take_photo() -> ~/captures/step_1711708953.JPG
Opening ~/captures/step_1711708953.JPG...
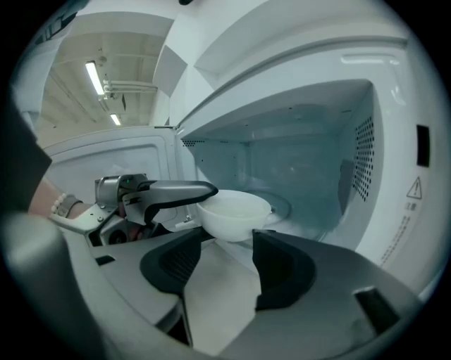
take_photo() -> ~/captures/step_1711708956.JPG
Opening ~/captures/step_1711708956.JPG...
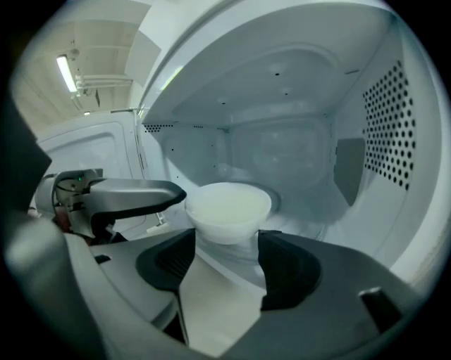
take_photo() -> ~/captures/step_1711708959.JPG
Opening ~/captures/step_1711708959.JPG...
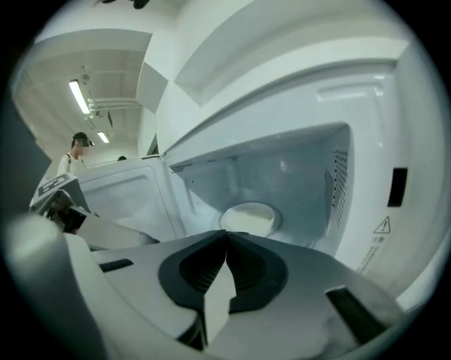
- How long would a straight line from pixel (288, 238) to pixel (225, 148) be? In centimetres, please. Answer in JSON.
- {"result_cm": 21.0}
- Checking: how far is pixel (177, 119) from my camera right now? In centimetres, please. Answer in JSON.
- {"result_cm": 46.3}
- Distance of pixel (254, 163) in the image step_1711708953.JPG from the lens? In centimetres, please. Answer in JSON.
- {"result_cm": 38.3}
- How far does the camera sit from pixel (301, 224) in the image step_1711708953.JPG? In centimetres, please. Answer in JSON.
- {"result_cm": 17.0}
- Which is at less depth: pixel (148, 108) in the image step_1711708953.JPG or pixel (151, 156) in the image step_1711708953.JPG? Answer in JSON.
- {"result": "pixel (151, 156) in the image step_1711708953.JPG"}
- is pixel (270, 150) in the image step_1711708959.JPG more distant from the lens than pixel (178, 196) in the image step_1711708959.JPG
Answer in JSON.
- {"result": true}
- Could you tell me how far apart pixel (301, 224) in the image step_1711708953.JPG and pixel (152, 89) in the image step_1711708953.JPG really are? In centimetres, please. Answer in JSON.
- {"result_cm": 312.9}
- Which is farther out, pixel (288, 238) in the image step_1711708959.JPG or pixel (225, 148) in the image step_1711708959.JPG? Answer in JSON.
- {"result": "pixel (288, 238) in the image step_1711708959.JPG"}
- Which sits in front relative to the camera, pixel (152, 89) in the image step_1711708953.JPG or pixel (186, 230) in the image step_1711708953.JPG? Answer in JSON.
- {"result": "pixel (186, 230) in the image step_1711708953.JPG"}
